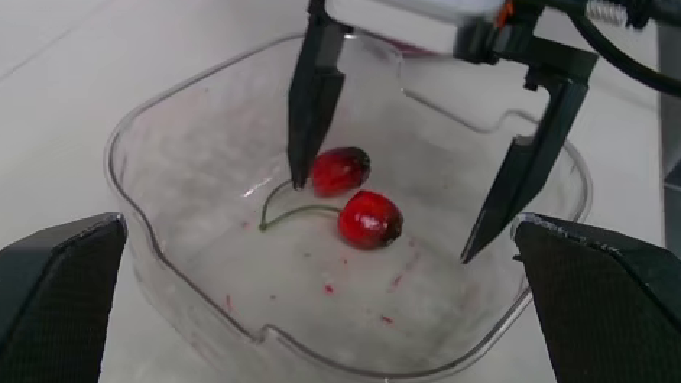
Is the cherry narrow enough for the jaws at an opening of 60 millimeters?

Yes.

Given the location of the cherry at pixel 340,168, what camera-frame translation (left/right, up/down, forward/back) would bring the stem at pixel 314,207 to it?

13 millimeters to the right, 19 millimeters up, 2 millimeters back.

